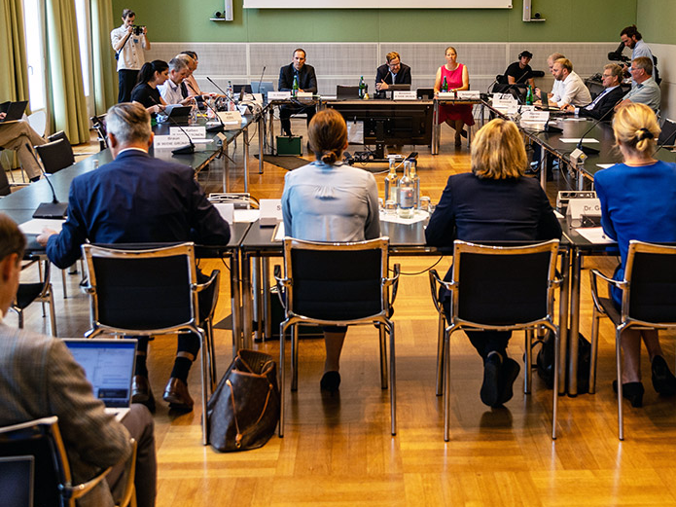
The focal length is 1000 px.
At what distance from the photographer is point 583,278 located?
20.1 feet

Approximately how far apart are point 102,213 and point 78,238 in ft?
0.50

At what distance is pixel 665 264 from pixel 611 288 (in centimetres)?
48

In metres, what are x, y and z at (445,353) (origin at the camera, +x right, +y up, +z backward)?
(0.45, -0.42, -4.11)

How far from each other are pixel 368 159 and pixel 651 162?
5.83 metres

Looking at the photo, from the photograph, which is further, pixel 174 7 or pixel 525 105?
pixel 174 7

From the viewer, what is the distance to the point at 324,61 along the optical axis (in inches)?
613

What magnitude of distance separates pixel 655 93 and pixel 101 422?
8.28 meters

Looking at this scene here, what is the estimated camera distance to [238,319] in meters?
4.46

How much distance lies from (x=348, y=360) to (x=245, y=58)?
11403 millimetres

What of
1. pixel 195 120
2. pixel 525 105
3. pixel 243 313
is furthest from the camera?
pixel 525 105

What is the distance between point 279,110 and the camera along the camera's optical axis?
12.9m

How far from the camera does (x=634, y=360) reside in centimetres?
427

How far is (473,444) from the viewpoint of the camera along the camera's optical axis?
3.87 m

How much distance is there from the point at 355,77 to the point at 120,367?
13.4 meters

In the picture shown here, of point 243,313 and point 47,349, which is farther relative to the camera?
point 243,313

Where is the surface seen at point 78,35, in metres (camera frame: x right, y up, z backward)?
(-3.39, 2.86, -13.34)

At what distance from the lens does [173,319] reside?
3.92 metres

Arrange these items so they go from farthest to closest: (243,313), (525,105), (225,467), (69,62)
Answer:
(69,62) > (525,105) > (243,313) > (225,467)

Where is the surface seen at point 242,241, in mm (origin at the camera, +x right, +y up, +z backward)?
(-399, 50, -4240)

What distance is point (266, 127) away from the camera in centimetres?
1333

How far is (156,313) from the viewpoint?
3905mm

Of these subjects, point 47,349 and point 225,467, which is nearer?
point 47,349
